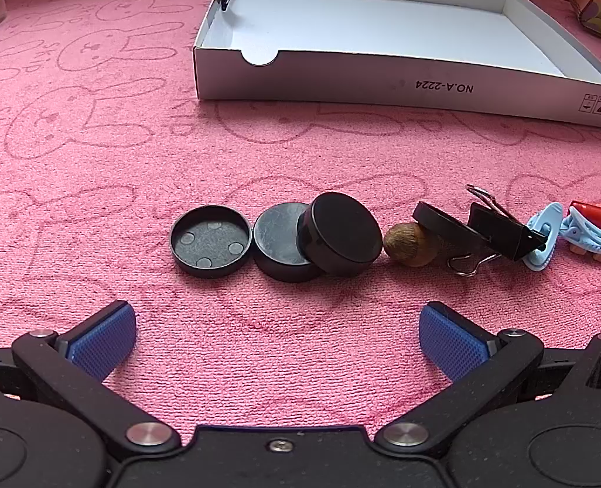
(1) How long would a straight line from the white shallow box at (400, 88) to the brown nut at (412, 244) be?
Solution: Around 119 mm.
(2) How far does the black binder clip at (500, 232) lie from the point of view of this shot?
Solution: Around 164 mm.
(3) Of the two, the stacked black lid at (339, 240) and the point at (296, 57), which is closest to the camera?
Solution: The stacked black lid at (339, 240).
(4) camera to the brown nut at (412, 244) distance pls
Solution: Around 167 mm.
